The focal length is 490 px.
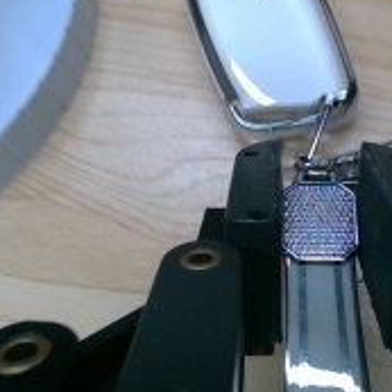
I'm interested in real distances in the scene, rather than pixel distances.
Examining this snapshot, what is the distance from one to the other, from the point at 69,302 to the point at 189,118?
6.1 cm

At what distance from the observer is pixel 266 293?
8.0 centimetres

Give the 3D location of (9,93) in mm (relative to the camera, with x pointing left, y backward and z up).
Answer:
(52, -149, 29)

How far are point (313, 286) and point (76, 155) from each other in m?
0.091

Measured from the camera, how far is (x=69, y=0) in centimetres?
15.9

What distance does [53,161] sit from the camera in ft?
0.506

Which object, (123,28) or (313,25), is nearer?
(313,25)

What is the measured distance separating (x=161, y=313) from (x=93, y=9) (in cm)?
13.6

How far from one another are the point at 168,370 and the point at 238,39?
4.34 inches

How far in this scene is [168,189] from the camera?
0.143 metres

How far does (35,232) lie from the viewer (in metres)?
0.147

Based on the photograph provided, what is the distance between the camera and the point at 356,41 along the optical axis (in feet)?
0.491

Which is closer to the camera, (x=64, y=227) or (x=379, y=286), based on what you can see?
(x=379, y=286)

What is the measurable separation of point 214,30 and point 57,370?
11.1cm

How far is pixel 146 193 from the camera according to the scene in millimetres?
144

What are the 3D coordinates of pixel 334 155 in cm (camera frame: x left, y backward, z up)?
(-3.9, -13.4, 1.1)

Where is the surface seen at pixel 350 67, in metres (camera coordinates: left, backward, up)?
(-0.044, -0.135, 0.037)

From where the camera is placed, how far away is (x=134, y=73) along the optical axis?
161 millimetres

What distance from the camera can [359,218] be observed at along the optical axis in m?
0.098

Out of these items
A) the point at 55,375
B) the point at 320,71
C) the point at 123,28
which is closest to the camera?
the point at 55,375

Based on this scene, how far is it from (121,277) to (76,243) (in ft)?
0.055

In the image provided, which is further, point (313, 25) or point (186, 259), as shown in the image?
point (313, 25)

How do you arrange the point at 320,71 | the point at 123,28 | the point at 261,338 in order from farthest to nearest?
the point at 123,28 > the point at 320,71 > the point at 261,338
